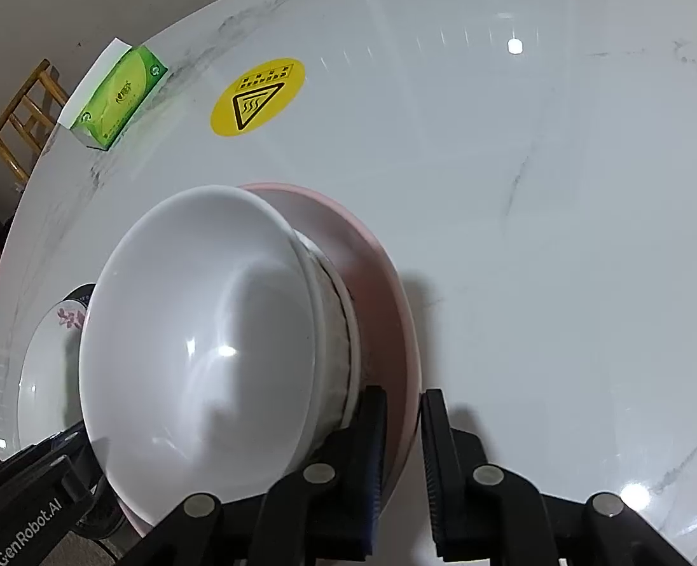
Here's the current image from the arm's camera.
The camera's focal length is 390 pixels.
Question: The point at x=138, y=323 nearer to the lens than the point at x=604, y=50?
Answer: yes

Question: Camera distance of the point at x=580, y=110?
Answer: roughly 198 mm

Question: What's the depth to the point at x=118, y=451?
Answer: roughly 124 mm

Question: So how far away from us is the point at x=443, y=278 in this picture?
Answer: roughly 192 mm

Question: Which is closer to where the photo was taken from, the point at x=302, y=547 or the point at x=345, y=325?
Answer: the point at x=302, y=547

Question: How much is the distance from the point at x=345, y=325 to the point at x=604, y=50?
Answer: roughly 283 mm

